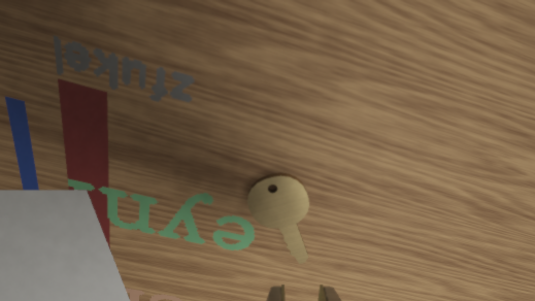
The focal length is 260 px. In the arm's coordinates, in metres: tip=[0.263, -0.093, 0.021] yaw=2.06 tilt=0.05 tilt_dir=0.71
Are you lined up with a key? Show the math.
Key: at (281, 208)
Where the gripper would land: (294, 235)
Gap right in the image: about -0.006 m
Gap up in the image: about 0.014 m
Image right, in the arm's axes = (cos(yaw), sin(yaw)) = (cos(2.06), sin(2.06)) = (-0.470, 0.883)
Image up, in the arm's axes = (-sin(yaw), cos(yaw)) = (-0.883, -0.470)
Move = gap right * image right + gap up * image up = -0.006 * (-0.470, 0.883) + 0.014 * (-0.883, -0.470) = (-0.010, -0.012) m
New position = tip + move = (0.263, -0.093) + (-0.010, -0.012) = (0.253, -0.105) m
Distance to move = sqrt((-0.010)^2 + (-0.012)^2) = 0.016 m
Lined up (within 0.02 m)? 0.016 < 0.02, so yes
